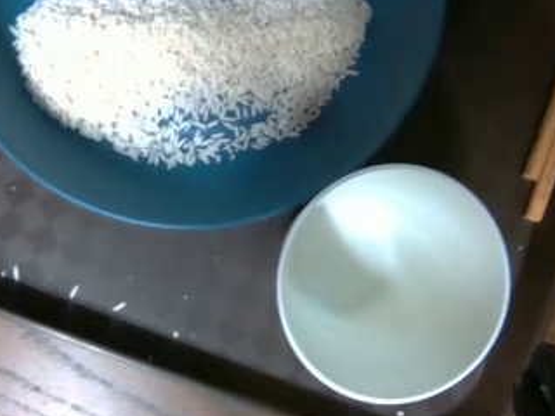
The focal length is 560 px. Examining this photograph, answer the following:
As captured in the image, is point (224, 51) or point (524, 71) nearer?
point (224, 51)

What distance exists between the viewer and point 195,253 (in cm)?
26.2

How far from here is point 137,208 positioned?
21.9cm

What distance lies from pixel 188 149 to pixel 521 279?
169mm

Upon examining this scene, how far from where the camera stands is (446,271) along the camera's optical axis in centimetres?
22.5

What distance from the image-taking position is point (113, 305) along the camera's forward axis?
10.15 inches

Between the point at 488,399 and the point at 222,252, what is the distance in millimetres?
141

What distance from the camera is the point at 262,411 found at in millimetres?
254

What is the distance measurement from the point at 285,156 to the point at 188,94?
53 mm

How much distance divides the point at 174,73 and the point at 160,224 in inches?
3.17

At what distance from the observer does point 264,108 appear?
0.858 feet

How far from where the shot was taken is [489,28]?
278mm

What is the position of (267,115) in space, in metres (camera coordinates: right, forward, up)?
(-0.005, 0.262, 0.043)

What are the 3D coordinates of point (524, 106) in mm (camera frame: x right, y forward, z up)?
(118, 279, 49)

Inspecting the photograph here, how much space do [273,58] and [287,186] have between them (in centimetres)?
6.6

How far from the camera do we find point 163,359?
257mm

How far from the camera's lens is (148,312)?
0.260 m

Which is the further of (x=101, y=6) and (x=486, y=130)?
(x=486, y=130)

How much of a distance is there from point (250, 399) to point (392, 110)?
14.1 centimetres

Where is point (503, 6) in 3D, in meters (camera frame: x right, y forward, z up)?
(0.109, 0.279, 0.098)
